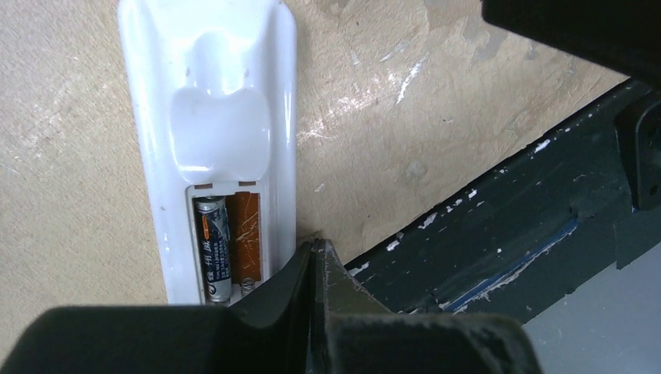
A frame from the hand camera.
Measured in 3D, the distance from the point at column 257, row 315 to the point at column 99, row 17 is 0.10 m.
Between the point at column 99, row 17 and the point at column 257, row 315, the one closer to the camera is the point at column 257, row 315.
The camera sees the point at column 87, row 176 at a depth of 0.11 m.
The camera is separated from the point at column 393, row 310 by 0.18 m.
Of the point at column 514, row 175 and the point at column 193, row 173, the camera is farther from the point at column 514, row 175.
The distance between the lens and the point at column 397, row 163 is 0.15 m.
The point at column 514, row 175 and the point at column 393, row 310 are 0.09 m apart.
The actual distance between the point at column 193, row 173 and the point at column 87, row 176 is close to 0.04 m.
